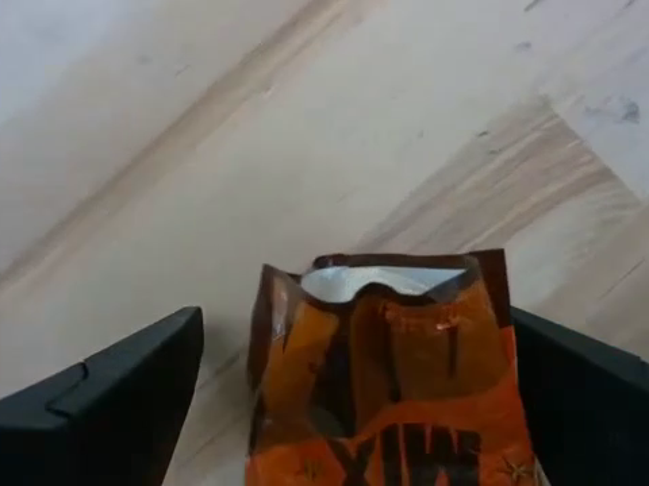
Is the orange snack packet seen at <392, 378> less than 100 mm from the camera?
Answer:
Yes.
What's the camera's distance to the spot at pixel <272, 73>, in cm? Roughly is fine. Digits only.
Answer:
12
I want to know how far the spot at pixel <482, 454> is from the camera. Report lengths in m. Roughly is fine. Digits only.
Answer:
0.08
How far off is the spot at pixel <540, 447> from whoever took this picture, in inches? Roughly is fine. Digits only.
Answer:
4
